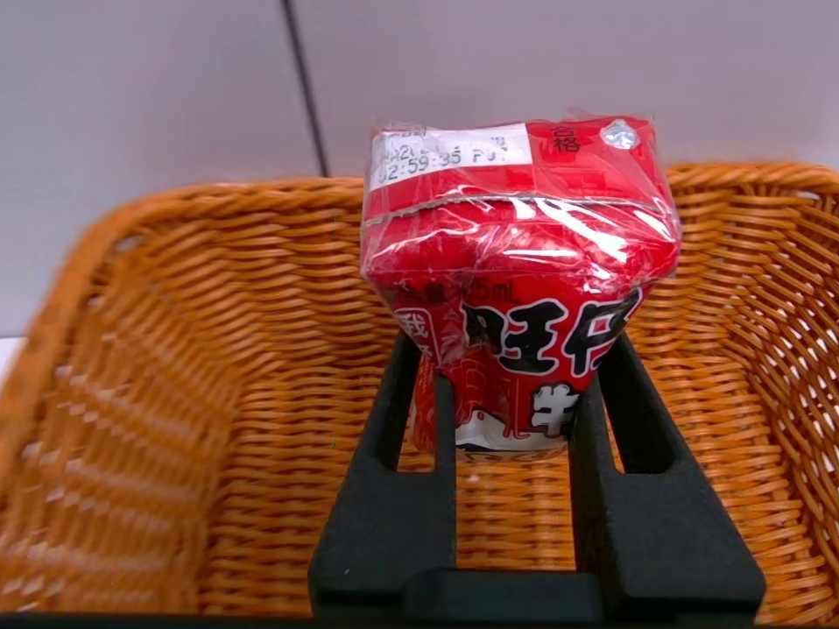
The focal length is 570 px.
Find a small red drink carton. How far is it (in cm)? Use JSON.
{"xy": [513, 289], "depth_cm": 7.7}
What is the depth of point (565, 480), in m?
0.23
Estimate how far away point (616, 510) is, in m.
0.07
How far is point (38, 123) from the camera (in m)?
0.20
